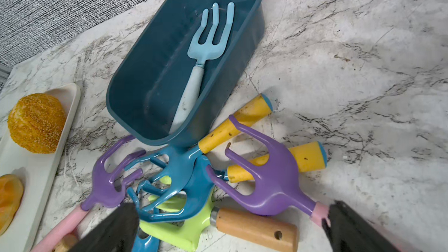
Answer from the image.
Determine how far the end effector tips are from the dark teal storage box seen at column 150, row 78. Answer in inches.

Around 11.4 inches, I'd say.

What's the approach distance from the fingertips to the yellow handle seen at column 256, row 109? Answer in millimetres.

Close to 145 millimetres.

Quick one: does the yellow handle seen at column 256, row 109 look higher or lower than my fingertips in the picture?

The yellow handle seen at column 256, row 109 is higher in the picture.

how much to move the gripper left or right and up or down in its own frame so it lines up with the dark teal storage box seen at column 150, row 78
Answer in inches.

Shift 5.4 inches to the left and 1.2 inches down.

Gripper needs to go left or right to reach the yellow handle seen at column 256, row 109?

The answer is right.

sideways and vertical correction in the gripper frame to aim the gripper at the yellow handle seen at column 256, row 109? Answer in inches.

The in-plane displacement from the gripper axis to the yellow handle seen at column 256, row 109 amounts to 1.1 inches to the right and 1.0 inches down.

